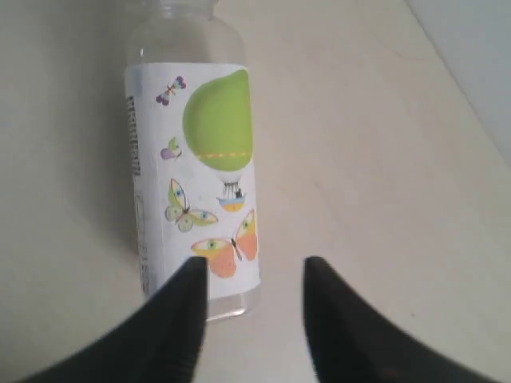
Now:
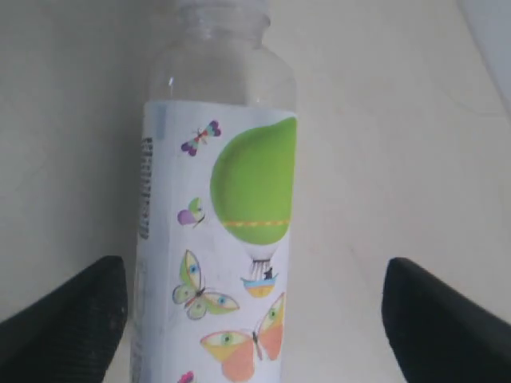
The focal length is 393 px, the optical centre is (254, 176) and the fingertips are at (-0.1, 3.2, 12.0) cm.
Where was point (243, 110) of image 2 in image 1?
[202, 66]
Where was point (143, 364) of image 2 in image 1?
[149, 271]
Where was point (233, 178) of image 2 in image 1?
[200, 120]
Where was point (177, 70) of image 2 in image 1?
[146, 41]
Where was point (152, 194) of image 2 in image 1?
[139, 139]
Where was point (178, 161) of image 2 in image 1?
[155, 110]
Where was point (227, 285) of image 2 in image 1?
[206, 203]
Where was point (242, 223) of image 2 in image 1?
[212, 155]
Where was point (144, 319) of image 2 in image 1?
[146, 237]
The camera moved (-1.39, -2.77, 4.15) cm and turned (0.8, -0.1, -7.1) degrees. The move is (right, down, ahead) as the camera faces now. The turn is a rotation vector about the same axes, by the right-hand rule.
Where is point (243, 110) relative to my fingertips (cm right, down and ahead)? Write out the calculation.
In image 1: (202, 66)
Lens distortion: small
Without the rotation = (202, 66) rotated by (-0.8, 0.1, 7.1) degrees = (216, 66)
Shift in y = 66 - 110 = -44 px
Pixels from centre = 66 - 176 = -110 px
Depth = (focal length × move down - pixels from centre × move ahead) / shift = (393 × (-2.77) - (-110) × 4.15) / (-44) = (-1088.61 - (-456.5)) / (-44) = -632.11 / (-44) = 14.4 cm
Right of the camera = (x - centre x) × depth / focal length = (243 - 254) × 14.4 / 393 = -0.4 cm
Down from the camera = (y - centre y) × depth / focal length = (110 - 176) × 14.4 / 393 = -2.4 cm
From the fingertips = (right, down, depth) - fingertips = (-0.4, -2.4, 14.4) - (-0.1, 3.2, 12.0) = (-0.3, -5.6, 2.4) cm
Is that point where the fingertips would close? no
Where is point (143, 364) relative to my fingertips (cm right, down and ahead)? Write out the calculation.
In image 1: (149, 271)
Lens distortion: small
Without the rotation = (149, 271) rotated by (-0.8, 0.1, 7.1) degrees = (138, 263)
Shift in y = 263 - 364 = -101 px
Pixels from centre = 263 - 176 = 87 px
Depth = (focal length × move down - pixels from centre × move ahead) / shift = (393 × (-2.77) - 87 × 4.15) / (-101) = (-1088.61 - 361.05) / (-101) = -1449.66 / (-101) = 14.4 cm
Right of the camera = (x - centre x) × depth / focal length = (143 - 254) × 14.4 / 393 = -4.1 cm
Down from the camera = (y - centre y) × depth / focal length = (364 - 176) × 14.4 / 393 = 6.9 cm
From the fingertips = (right, down, depth) - fingertips = (-4.1, 6.9, 14.4) - (-0.1, 3.2, 12.0) = (-4.0, 3.7, 2.4) cm
Is that point where the fingertips would close? no
